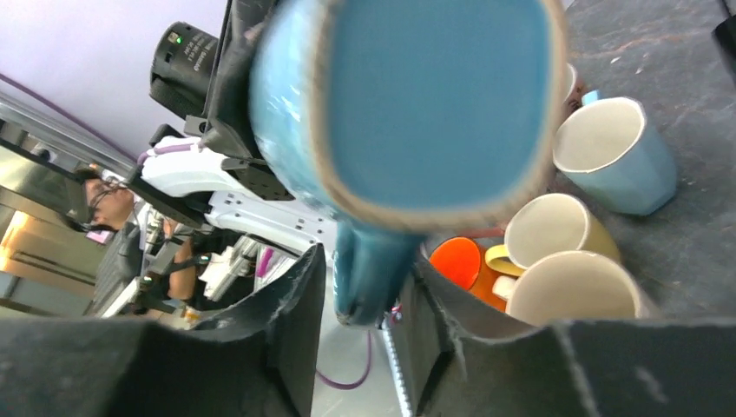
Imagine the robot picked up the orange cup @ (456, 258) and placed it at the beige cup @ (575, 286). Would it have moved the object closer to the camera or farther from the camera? Closer.
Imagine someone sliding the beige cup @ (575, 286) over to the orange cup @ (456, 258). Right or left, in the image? Left.
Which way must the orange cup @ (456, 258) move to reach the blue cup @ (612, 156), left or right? Right.
